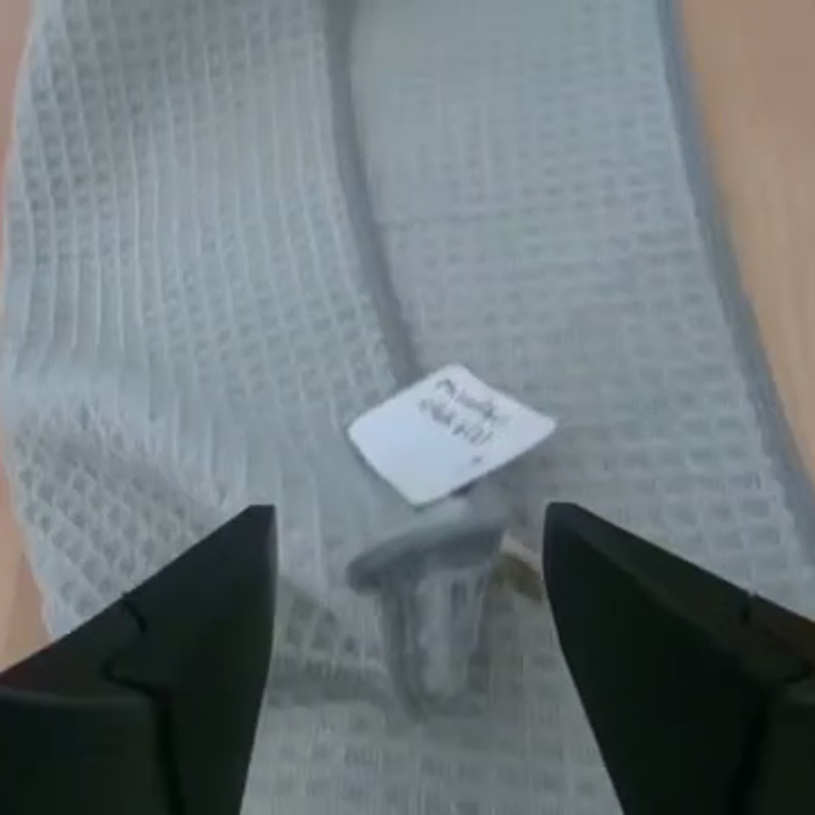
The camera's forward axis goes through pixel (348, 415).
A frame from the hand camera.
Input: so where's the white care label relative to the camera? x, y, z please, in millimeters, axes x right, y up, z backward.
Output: (25, -4, -182)
